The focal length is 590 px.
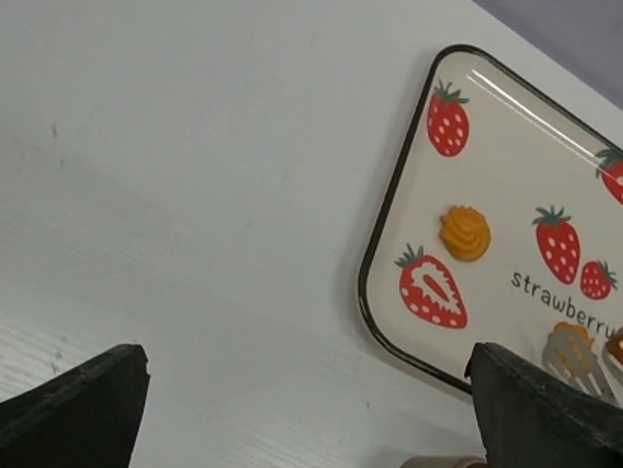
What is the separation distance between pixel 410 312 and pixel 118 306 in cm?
18.4

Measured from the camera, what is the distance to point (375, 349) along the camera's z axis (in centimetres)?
37.4

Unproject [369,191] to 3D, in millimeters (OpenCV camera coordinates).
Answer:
(40, -28, 410)

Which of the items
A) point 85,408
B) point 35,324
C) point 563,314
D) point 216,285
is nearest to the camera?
point 85,408

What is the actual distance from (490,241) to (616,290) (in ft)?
0.435

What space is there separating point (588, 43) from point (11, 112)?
17.94 inches

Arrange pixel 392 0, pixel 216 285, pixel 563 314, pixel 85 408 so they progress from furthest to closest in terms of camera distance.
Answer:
pixel 392 0 > pixel 563 314 > pixel 216 285 > pixel 85 408

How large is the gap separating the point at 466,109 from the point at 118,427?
40.2 centimetres

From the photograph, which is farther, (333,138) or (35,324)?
(333,138)

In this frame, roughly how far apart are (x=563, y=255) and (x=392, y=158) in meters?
0.162

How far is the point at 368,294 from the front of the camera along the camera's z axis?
1.253ft

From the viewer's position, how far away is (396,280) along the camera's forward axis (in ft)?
1.292

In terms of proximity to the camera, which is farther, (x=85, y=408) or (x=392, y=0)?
(x=392, y=0)

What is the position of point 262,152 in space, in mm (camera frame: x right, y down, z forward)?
(-31, -52, 389)

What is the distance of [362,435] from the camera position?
1.154 feet

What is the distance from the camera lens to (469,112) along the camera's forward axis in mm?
468

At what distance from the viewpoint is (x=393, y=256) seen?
39.9 cm

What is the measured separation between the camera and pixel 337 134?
41.5cm

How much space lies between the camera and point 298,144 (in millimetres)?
401

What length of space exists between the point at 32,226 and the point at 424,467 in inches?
10.12

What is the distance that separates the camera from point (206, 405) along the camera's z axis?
1.059 feet

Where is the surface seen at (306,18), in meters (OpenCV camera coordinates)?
(-0.003, -0.152, 0.437)

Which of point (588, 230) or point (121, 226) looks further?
point (588, 230)
